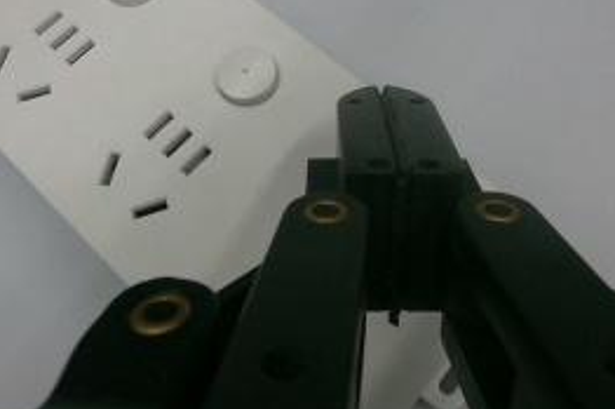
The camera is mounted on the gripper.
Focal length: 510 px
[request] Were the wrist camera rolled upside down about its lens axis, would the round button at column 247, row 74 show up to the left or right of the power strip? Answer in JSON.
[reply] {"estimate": "left"}
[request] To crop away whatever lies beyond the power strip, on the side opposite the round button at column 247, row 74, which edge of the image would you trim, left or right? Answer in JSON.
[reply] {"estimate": "left"}
